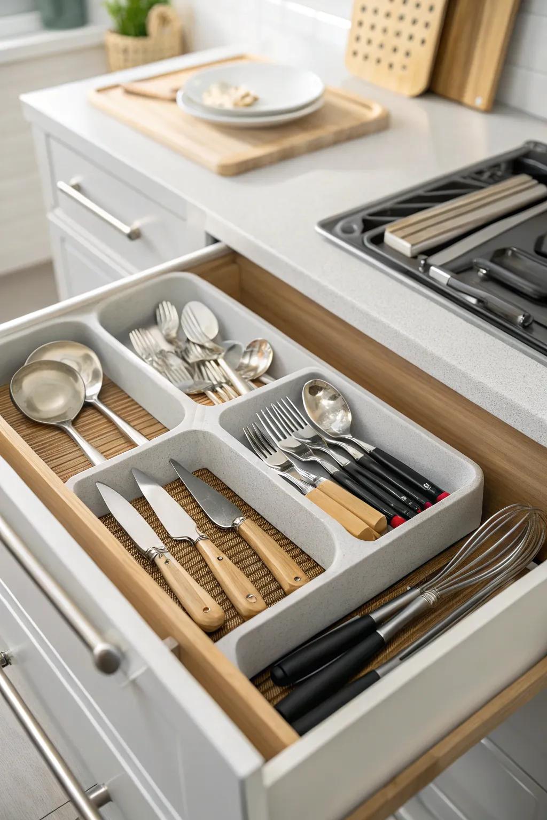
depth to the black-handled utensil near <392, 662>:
103.5cm
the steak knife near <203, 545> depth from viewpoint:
114.1cm
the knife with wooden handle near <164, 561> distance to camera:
111.5cm
